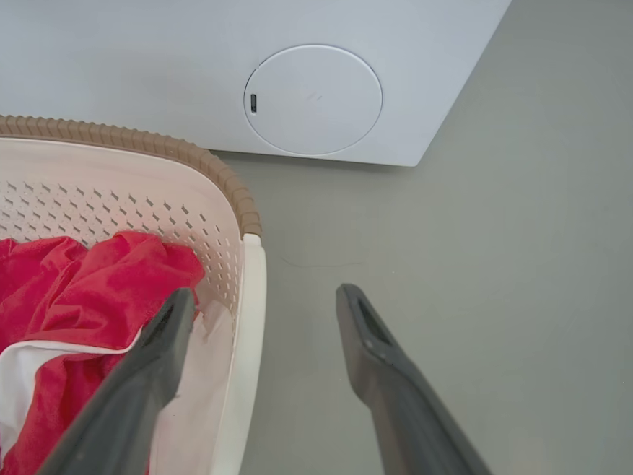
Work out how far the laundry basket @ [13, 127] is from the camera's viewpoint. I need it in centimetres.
19.1 cm
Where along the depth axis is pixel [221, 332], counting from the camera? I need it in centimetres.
23.3 cm
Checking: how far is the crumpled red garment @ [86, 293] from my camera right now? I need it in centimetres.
18.9 cm
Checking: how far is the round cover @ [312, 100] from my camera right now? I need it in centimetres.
33.5 cm
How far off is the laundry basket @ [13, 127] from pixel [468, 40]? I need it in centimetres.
31.8 cm
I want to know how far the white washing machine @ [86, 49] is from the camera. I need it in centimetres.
28.2 cm
